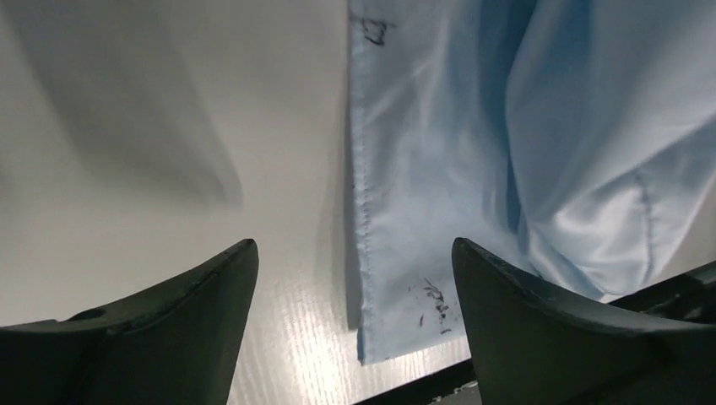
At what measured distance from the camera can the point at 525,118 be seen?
163 millimetres

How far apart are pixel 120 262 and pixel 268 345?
0.085 meters

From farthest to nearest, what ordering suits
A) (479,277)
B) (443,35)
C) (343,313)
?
(343,313)
(443,35)
(479,277)

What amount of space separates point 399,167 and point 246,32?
0.280ft

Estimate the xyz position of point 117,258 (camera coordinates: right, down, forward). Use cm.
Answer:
(-10.1, 2.3, 15.0)

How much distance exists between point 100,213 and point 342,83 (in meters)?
0.109

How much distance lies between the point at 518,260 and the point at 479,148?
0.082 meters

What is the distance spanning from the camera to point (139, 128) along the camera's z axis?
0.439 feet

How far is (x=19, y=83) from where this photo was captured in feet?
0.386

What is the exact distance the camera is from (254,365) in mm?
197

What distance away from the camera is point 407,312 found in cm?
19.3

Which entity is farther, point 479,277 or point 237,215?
point 237,215

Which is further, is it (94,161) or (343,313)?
(343,313)

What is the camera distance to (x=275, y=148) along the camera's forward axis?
0.153 meters

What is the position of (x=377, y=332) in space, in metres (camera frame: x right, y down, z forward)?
(0.009, 0.068, 0.191)

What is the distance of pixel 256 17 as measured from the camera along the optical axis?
13.1cm

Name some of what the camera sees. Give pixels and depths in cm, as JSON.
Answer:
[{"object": "pillowcase", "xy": [439, 169], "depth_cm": 18.0}]

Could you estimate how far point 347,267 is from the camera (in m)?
0.190
